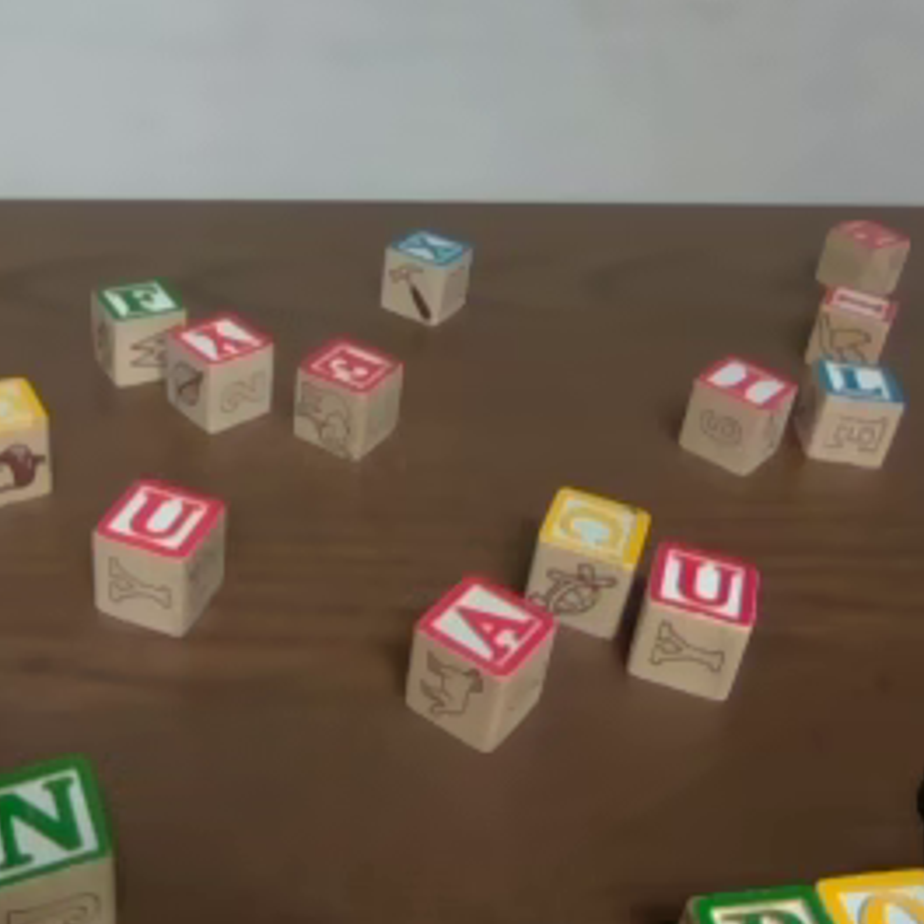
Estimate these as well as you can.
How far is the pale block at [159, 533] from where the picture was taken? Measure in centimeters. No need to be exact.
33 cm
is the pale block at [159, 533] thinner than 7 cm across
Yes
